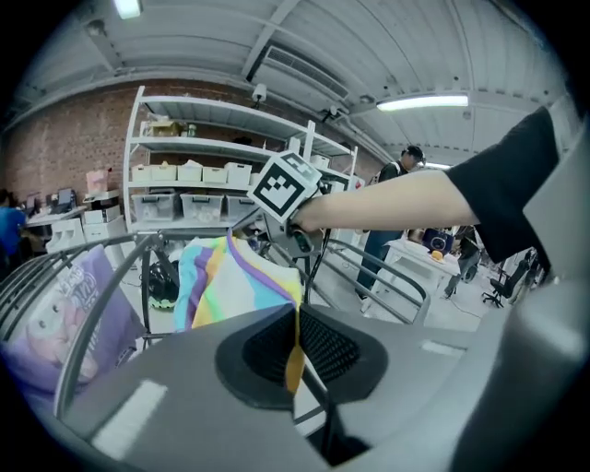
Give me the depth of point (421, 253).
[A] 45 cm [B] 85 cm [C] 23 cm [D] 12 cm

B

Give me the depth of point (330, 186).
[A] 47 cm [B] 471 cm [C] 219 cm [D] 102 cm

C

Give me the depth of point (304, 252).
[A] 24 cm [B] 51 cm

A

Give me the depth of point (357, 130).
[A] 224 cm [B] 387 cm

A

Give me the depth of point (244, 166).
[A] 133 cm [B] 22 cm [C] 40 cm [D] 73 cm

A

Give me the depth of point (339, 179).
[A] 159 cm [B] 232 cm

B

